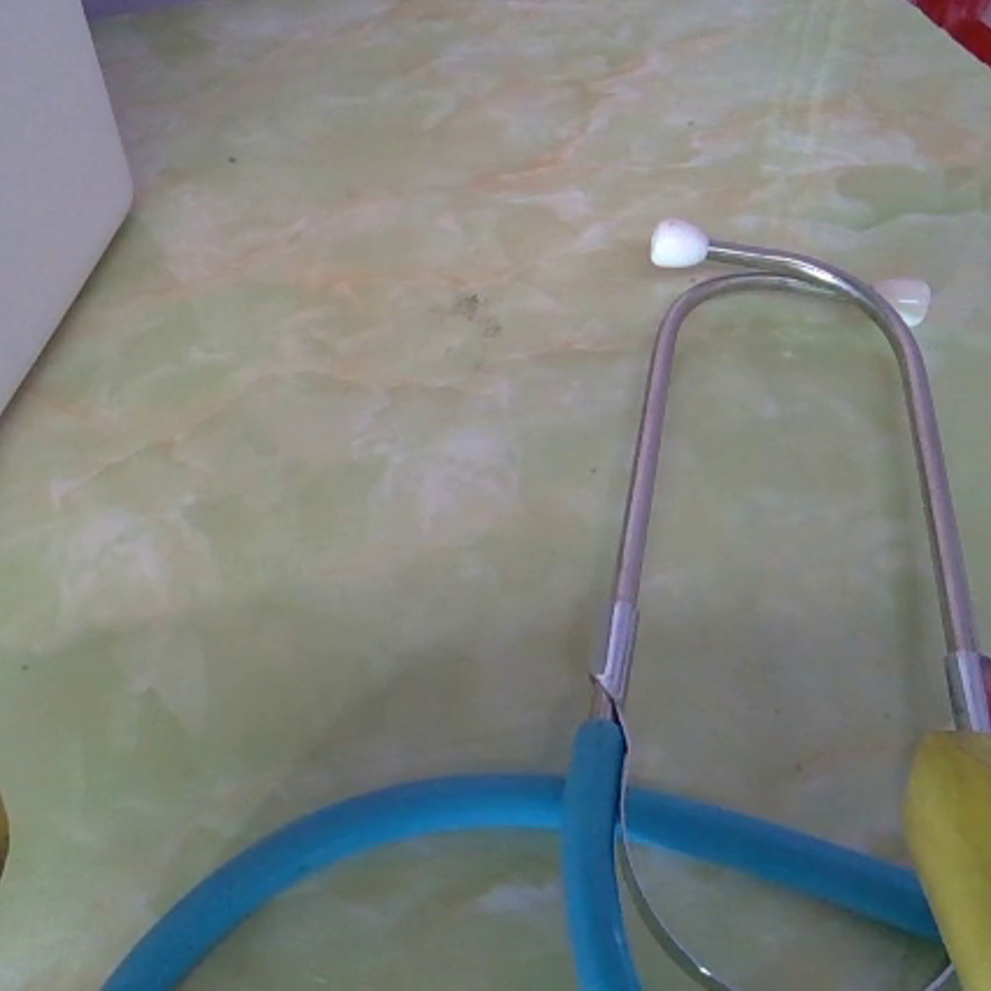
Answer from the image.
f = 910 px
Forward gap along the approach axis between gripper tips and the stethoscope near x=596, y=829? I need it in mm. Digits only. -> 30
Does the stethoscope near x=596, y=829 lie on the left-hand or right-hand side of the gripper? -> right
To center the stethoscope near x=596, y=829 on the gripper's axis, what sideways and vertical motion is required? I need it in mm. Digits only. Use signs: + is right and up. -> [23, -39]
